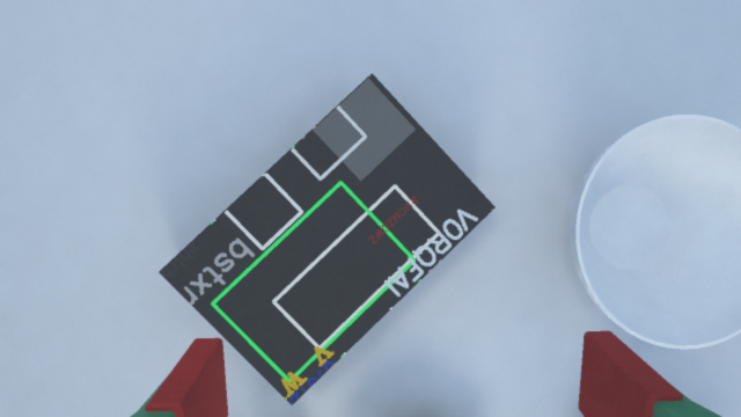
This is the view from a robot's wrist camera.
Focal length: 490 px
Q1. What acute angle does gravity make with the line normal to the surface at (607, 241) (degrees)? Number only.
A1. 0

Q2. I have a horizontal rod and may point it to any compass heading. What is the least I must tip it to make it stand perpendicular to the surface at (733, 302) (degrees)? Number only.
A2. 24

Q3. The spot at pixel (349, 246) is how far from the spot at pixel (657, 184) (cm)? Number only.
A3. 20.6

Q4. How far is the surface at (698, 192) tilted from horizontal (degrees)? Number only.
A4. 48

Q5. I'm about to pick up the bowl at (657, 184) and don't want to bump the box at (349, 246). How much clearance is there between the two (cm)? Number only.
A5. 4.1

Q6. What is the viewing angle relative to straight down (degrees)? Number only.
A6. 5

